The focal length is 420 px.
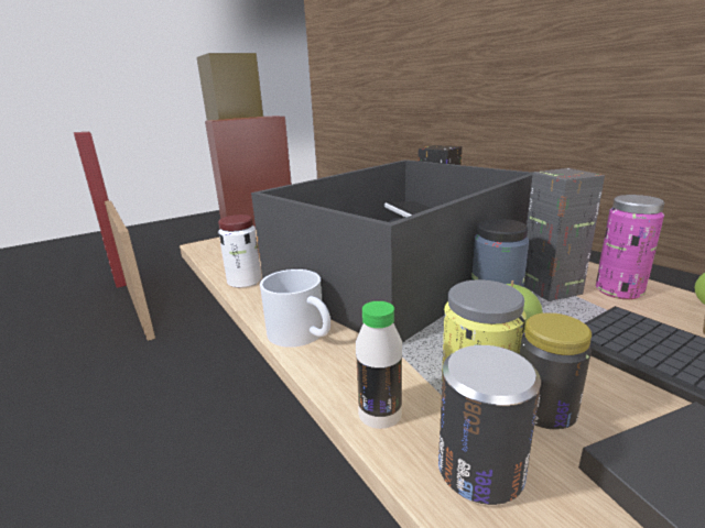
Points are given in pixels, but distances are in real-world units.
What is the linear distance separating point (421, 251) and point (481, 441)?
27.7cm

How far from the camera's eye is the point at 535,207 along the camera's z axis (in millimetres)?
657

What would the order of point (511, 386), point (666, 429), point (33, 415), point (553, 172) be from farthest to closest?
point (33, 415) → point (553, 172) → point (666, 429) → point (511, 386)

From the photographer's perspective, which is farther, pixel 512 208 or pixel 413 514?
pixel 512 208

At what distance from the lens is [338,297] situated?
1.997ft

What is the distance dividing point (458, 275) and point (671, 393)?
0.935 feet

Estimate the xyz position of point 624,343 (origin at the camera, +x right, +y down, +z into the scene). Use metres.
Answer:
(0.333, 0.098, 0.520)

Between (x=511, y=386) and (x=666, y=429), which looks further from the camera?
(x=666, y=429)

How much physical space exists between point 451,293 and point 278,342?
255 millimetres

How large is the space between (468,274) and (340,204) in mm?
298

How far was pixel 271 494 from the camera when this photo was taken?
1397mm

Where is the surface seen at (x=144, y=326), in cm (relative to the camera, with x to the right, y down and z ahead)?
(-111.8, 33.5, 228.4)

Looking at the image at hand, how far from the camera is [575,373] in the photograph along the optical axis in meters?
0.387

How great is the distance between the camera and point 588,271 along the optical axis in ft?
2.505

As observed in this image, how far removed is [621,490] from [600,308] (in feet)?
1.176

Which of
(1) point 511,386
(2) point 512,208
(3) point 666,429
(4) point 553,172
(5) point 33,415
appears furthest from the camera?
(5) point 33,415

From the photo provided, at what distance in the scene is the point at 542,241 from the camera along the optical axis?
0.654 meters

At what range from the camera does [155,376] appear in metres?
2.017

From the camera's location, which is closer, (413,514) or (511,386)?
(511,386)

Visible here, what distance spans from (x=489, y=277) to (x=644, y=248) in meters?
0.237

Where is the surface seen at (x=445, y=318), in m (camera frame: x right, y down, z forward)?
(0.099, 0.058, 0.450)

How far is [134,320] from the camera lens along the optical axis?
2.540m

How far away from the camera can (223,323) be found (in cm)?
245.9
